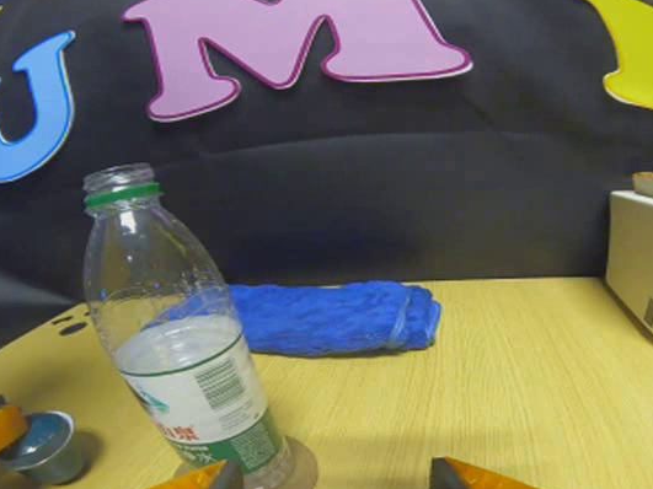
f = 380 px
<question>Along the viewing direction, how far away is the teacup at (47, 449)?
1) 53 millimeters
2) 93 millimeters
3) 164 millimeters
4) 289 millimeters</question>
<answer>3) 164 millimeters</answer>
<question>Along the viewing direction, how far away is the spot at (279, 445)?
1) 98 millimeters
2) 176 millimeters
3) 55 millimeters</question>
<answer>2) 176 millimeters</answer>
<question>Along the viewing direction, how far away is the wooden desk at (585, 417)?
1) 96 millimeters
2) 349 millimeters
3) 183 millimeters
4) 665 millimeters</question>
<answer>3) 183 millimeters</answer>
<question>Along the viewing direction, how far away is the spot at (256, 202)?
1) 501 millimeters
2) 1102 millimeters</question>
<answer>1) 501 millimeters</answer>
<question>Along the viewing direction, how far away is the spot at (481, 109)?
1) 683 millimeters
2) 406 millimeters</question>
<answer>2) 406 millimeters</answer>
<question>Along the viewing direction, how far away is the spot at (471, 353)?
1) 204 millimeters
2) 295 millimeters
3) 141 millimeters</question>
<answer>2) 295 millimeters</answer>
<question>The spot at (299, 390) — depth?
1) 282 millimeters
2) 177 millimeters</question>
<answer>1) 282 millimeters</answer>
